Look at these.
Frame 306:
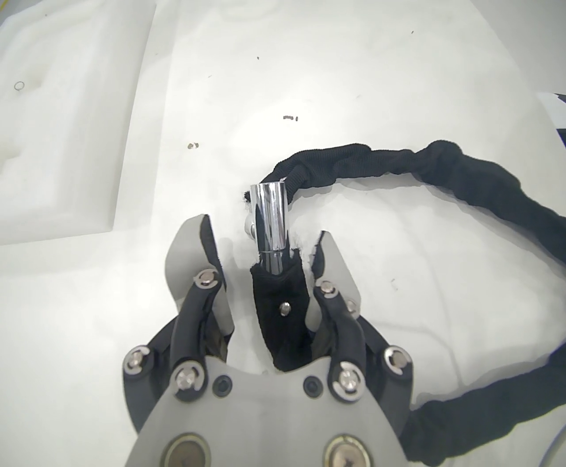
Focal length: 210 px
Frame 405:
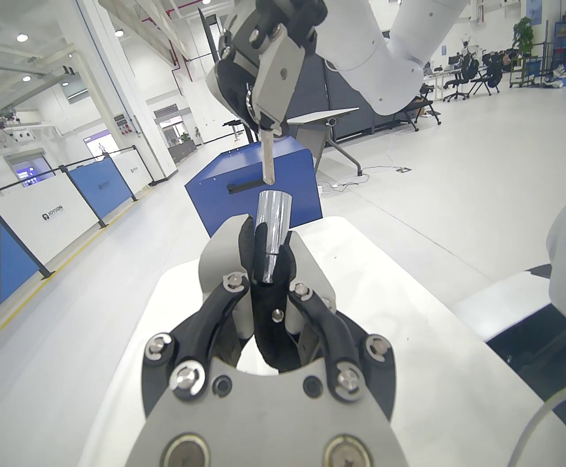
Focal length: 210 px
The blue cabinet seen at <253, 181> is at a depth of 0.64 m.
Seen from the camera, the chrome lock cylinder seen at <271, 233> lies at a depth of 0.11 m.
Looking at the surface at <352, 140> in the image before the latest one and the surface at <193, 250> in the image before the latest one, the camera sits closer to the surface at <193, 250> in the image before the latest one.
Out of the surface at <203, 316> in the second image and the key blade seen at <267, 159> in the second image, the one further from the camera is the key blade seen at <267, 159> in the second image.
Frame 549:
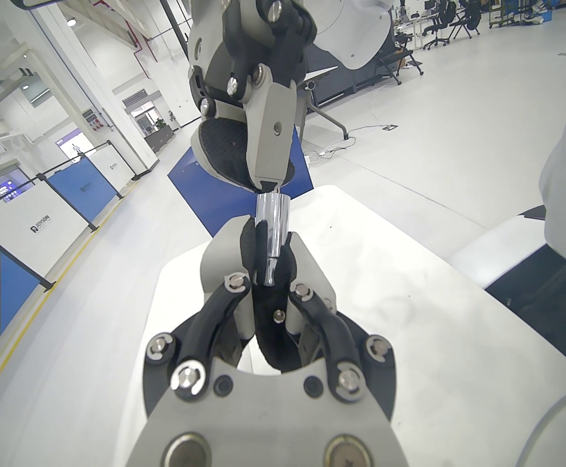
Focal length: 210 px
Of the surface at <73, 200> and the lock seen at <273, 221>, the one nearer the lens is the lock seen at <273, 221>.
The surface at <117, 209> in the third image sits 4.13 m from the camera.
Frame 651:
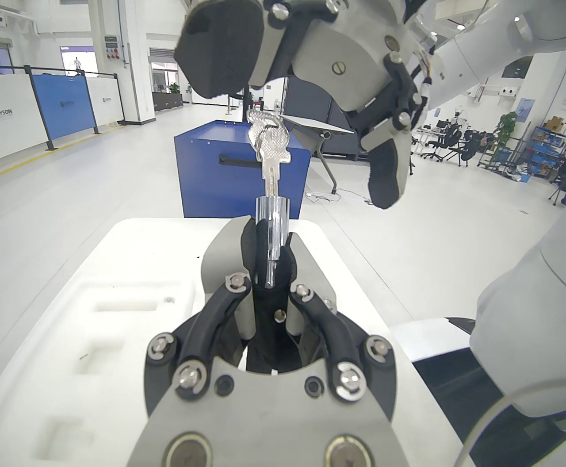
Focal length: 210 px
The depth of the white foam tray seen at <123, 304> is 0.33 m.
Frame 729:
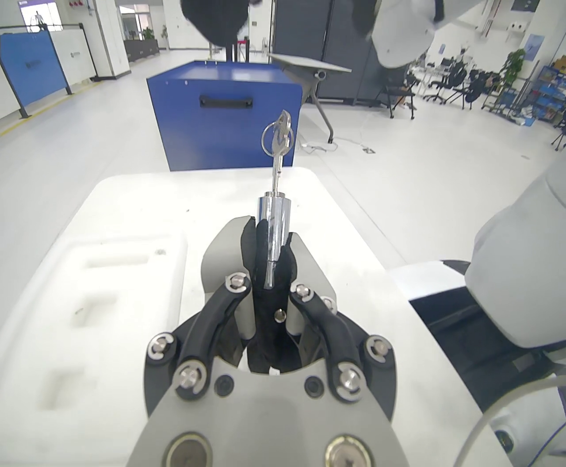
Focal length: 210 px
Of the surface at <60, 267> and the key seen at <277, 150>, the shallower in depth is the key seen at <277, 150>.
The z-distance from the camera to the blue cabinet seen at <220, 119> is 0.59 m.
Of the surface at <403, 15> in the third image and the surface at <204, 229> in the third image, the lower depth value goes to the surface at <204, 229> in the third image.
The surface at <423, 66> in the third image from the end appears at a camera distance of 3.46 m.
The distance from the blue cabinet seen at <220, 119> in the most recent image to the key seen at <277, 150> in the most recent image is 0.55 m.
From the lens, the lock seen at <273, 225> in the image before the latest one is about 0.11 m away.
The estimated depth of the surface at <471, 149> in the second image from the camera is 2.28 m.
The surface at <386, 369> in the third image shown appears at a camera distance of 0.07 m.
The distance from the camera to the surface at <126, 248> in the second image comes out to 2.60 m.
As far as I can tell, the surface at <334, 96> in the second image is 3.61 m from the camera.
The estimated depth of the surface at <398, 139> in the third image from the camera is 2.00 m.
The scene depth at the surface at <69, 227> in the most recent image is 0.41 m.
